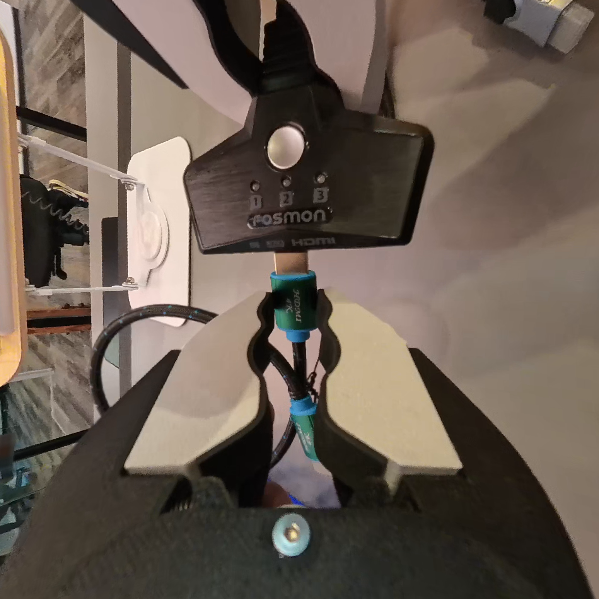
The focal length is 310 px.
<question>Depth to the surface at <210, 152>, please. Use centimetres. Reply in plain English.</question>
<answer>The estimated depth of the surface at <210, 152> from the camera is 13.2 cm.</answer>
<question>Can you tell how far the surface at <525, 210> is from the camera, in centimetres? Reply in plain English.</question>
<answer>The distance between the lens and the surface at <525, 210> is 17.1 cm.</answer>
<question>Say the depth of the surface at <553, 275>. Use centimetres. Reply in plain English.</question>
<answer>The range from the camera to the surface at <553, 275> is 16.4 cm.</answer>
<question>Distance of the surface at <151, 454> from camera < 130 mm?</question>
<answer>yes</answer>
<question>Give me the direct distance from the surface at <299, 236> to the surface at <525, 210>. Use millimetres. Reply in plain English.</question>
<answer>Taking depth into account, the surface at <299, 236> and the surface at <525, 210> are 132 mm apart.</answer>
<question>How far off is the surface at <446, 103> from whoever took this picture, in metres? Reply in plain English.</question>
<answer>The surface at <446, 103> has a depth from the camera of 0.196 m.</answer>
